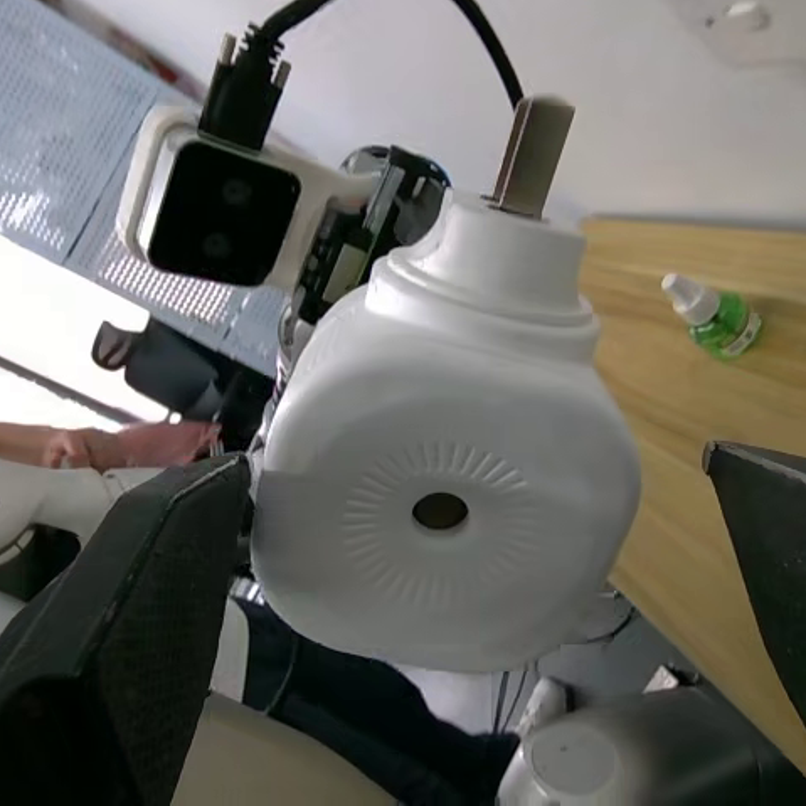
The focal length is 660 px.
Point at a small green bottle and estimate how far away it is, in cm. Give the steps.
Pixel: (722, 325)
Opposite edges: (689, 331), (728, 291)
Size in the image = sqrt((728 - 689)^2 + (331 - 291)^2) = 56 px
Physical size: about 4.3 cm
Depth = focal length * physical size / size in the image = 660 * 4.3 / 56 = 50.7 cm
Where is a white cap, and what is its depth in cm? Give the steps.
Pixel: (697, 302)
Opposite edges: (662, 286), (716, 314)
Size in the image = sqrt((716 - 662)^2 + (314 - 286)^2) = 61 px
Physical size: about 4.9 cm
Depth = focal length * physical size / size in the image = 660 * 4.9 / 61 = 53.0 cm
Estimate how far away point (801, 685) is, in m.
0.078
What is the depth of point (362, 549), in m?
0.101
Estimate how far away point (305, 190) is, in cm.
20.6
